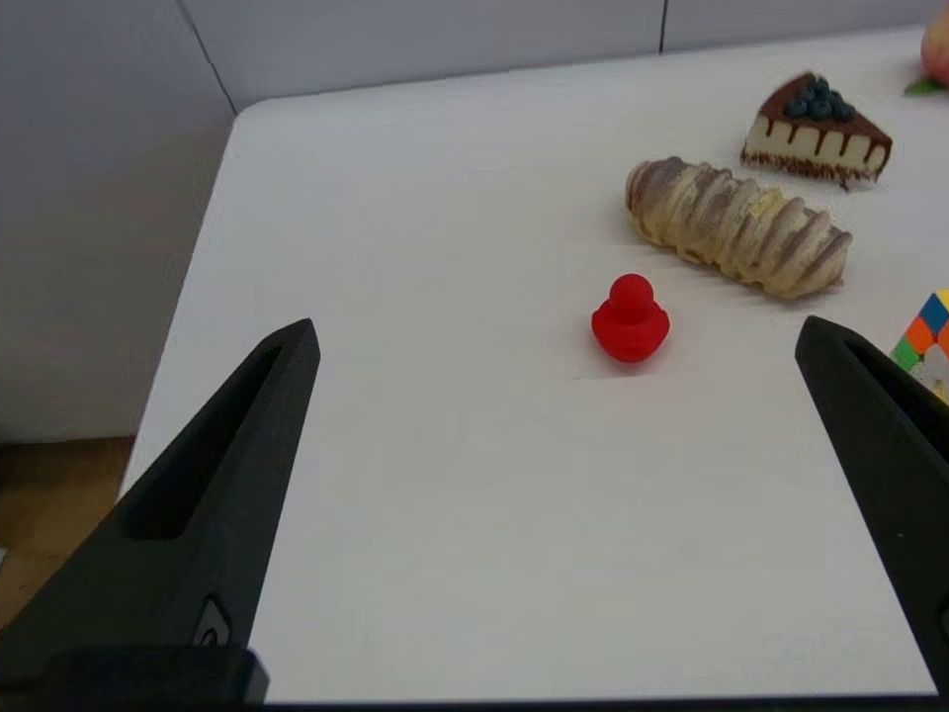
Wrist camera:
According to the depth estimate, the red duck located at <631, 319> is 0.379 m from the camera.
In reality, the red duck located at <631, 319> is 0.043 m wide.
